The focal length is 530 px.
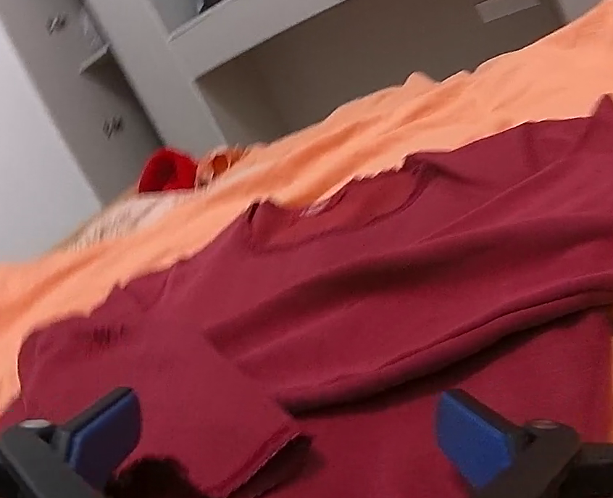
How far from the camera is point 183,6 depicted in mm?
2079

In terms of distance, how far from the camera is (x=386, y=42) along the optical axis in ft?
7.301

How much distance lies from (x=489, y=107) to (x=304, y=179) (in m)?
0.207

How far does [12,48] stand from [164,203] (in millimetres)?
1453

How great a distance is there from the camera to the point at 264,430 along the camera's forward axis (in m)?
0.190

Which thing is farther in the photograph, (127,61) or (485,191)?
(127,61)

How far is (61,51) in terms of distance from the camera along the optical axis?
84.08 inches

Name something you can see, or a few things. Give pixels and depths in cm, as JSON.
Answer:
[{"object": "bright red garment", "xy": [169, 172], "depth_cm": 146.7}, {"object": "grey wardrobe", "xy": [42, 38], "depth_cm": 205.8}, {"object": "shirt", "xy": [426, 256], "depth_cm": 25.1}]

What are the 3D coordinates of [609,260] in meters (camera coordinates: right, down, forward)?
(0.124, 0.004, 0.195)

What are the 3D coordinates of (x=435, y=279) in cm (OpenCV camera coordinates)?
(6.0, 1.4, 24.5)

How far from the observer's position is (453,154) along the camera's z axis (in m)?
0.392

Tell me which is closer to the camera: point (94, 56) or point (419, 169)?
point (419, 169)

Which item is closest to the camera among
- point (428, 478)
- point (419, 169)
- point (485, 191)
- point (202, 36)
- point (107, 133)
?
point (428, 478)

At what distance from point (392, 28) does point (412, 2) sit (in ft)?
0.494

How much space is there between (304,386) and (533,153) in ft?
0.730

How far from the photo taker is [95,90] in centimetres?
227.0

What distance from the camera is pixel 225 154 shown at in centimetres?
147.4

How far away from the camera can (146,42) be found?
2.007 m
